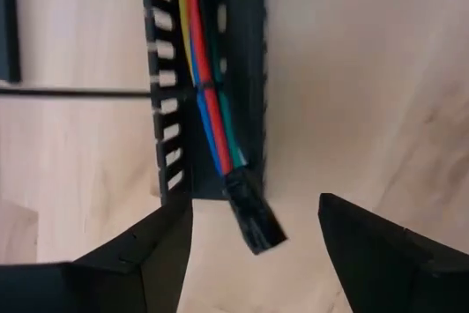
The side-to-side move that centers the gripper on the similar thin black strap at 47,91 is 14cm to the left.
Looking through the wrist camera, the vertical separation between the gripper's forward line and the similar thin black strap at 47,91 is 3cm up.
The forward offset of the similar thin black strap at 47,91 from the gripper's fingertips along the tool axis is 10cm.
